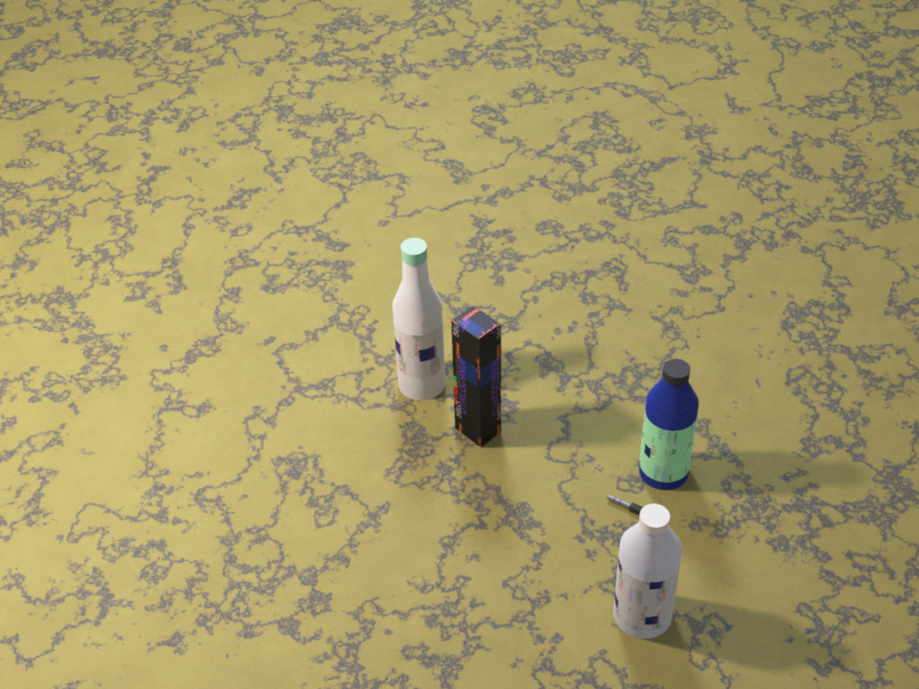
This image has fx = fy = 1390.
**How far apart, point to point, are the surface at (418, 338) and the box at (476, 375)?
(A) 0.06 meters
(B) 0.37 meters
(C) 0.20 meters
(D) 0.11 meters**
D

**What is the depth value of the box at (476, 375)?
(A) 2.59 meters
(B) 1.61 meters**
B

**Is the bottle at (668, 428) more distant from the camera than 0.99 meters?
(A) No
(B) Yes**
B

